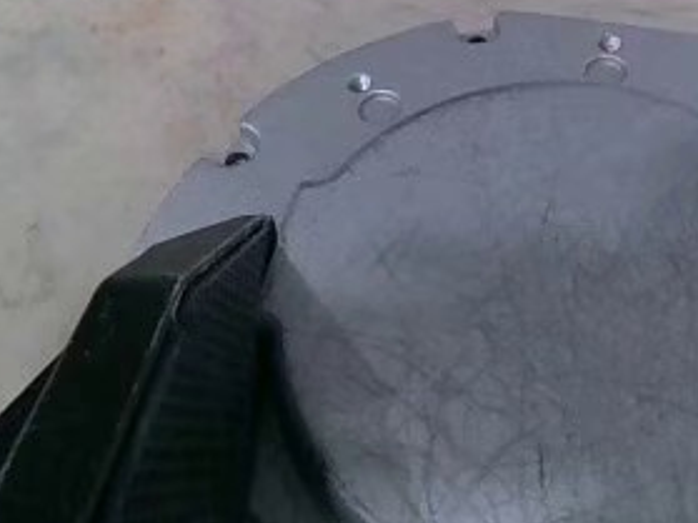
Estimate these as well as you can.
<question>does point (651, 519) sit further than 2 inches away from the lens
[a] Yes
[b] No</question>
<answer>a</answer>
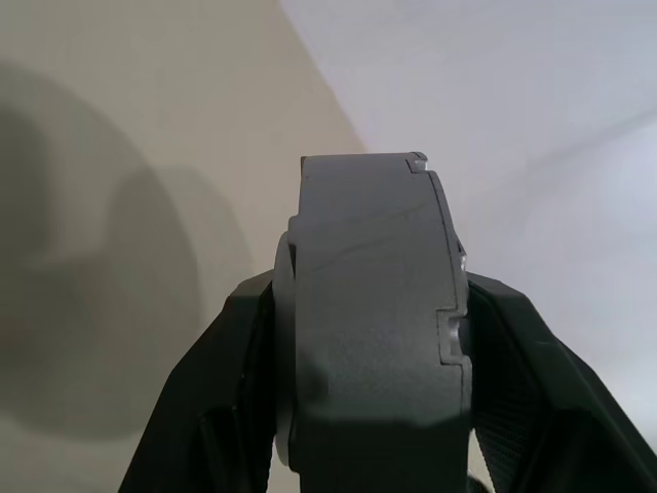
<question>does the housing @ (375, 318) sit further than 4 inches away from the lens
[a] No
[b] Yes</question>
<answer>a</answer>
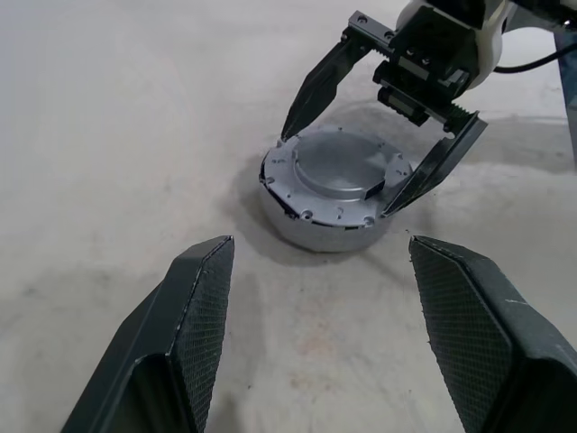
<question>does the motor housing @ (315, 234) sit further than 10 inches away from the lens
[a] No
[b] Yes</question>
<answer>a</answer>
